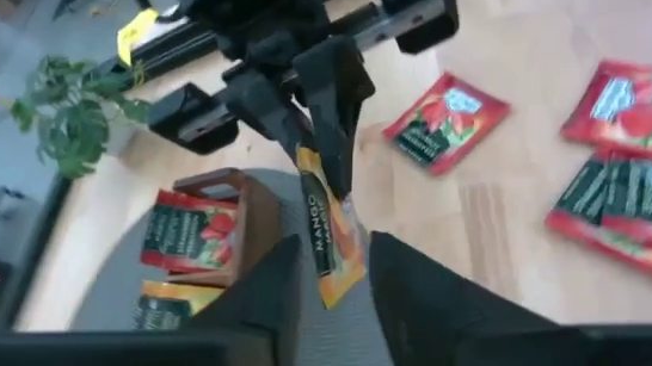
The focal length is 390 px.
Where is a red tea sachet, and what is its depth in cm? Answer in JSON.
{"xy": [455, 113], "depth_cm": 29.7}
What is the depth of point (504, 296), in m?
0.229
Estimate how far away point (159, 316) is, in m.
0.287
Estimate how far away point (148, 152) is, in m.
0.513
